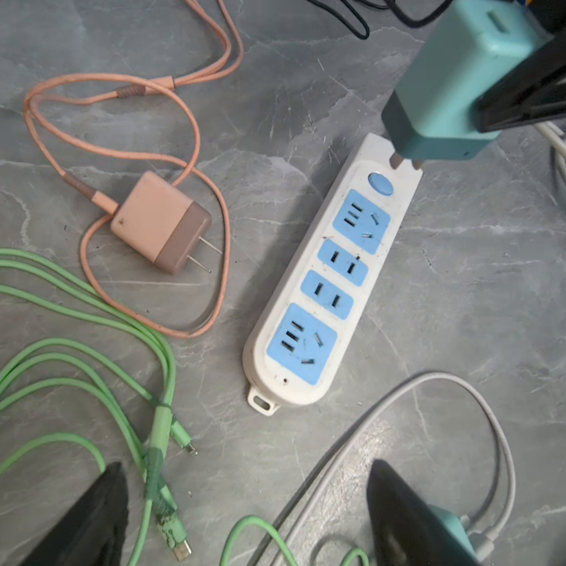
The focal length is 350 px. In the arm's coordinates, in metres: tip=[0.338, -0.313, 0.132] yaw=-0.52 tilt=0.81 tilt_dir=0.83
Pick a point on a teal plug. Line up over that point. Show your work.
Teal plug: pixel (483, 37)
Going straight down, the gripper lands at: (206, 439)
Error right in the picture ≈ 0.061 m
Error up in the picture ≈ 0.117 m
Picture right, in the arm's axes = (cos(yaw), sin(yaw)) = (cos(-0.52), sin(-0.52)) = (0.868, -0.497)
Picture up, in the arm's axes = (-sin(yaw), cos(yaw)) = (0.497, 0.868)
Move = error right × picture right + error up × picture up = 0.061 × (0.868, -0.497) + 0.117 × (0.497, 0.868) = (0.111, 0.071) m
Target = tip + move = (0.338, -0.313) + (0.111, 0.071) = (0.449, -0.242) m
Distance to move = √(0.111² + 0.071²) = 0.132 m
Already lined up (within 0.02 m)? 0.132 ≥ 0.02, so no
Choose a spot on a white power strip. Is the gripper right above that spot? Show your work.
White power strip: pixel (308, 322)
Going straight down, the gripper lands at: (206, 439)
Error right in the picture ≈ 0.054 m
Error up in the picture ≈ 0.062 m
Picture right, in the arm's axes = (cos(yaw), sin(yaw)) = (cos(-0.52), sin(-0.52)) = (0.868, -0.497)
Picture up, in the arm's axes = (-sin(yaw), cos(yaw)) = (0.497, 0.868)
Move = error right × picture right + error up × picture up = 0.054 × (0.868, -0.497) + 0.062 × (0.497, 0.868) = (0.078, 0.027) m
Target = tip + move = (0.338, -0.313) + (0.078, 0.027) = (0.416, -0.286) m
Distance to move = √(0.078² + 0.027²) = 0.083 m
Lined up (within 0.02 m)? 0.083 ≥ 0.02, so no
